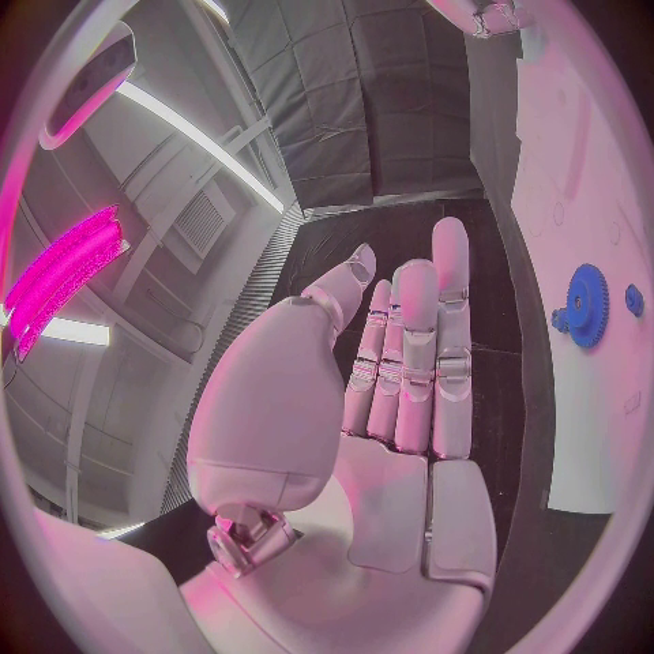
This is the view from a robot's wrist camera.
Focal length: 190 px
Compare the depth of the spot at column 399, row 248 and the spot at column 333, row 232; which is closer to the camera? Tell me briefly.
the spot at column 399, row 248
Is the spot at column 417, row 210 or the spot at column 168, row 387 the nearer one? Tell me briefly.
I'd say the spot at column 417, row 210.
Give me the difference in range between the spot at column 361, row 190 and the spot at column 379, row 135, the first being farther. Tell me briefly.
Just about 280 mm.
